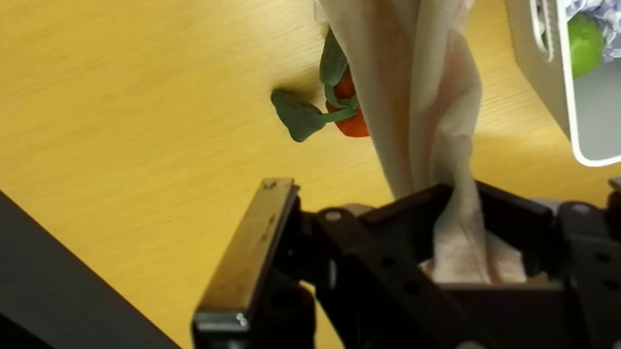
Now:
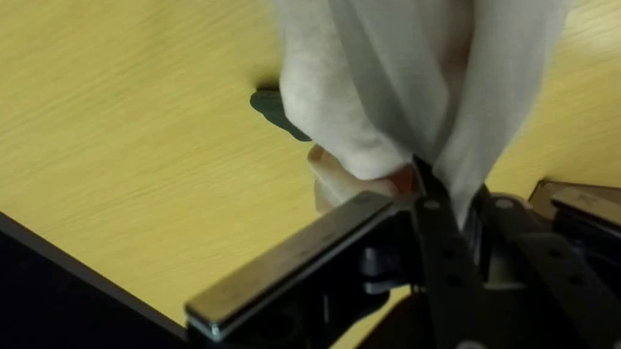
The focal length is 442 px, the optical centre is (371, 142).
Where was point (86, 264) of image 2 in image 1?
[103, 278]
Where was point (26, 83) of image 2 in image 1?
[108, 142]
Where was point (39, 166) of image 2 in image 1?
[95, 199]
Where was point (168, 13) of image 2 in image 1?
[218, 106]
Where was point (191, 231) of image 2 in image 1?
[196, 251]
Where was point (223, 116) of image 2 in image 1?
[239, 169]
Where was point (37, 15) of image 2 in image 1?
[132, 102]
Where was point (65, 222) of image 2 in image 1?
[99, 242]
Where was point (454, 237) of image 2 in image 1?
on the gripper
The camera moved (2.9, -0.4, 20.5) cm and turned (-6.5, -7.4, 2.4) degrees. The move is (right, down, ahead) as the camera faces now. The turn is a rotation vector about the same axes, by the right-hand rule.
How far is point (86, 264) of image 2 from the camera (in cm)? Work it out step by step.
In image 1: (103, 278)
Lens distortion: small
With the camera's turn undone = (103, 278) rotated by (6.5, 7.4, -2.4) degrees = (186, 227)
Disparity in x = 186 - 86 = 100 px
Pixels from centre = 186 - 371 = -185 px
Depth = (focal length × move right - pixels from centre × move ahead) / disparity = (442 × 2.9 - (-185) × 20.5) / 100 = (1281.8 - (-3792.5)) / 100 = 5074.3 / 100 = 50.7 cm
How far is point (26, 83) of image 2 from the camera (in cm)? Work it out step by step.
In image 1: (108, 142)
Lens distortion: small
With the camera's turn undone = (108, 142) rotated by (6.5, 7.4, -2.4) degrees = (178, 102)
Disparity in x = 178 - 26 = 152 px
Pixels from centre = 178 - 371 = -193 px
Depth = (focal length × move right - pixels from centre × move ahead) / disparity = (442 × 2.9 - (-193) × 20.5) / 152 = (1281.8 - (-3956.5)) / 152 = 5238.3 / 152 = 34.5 cm
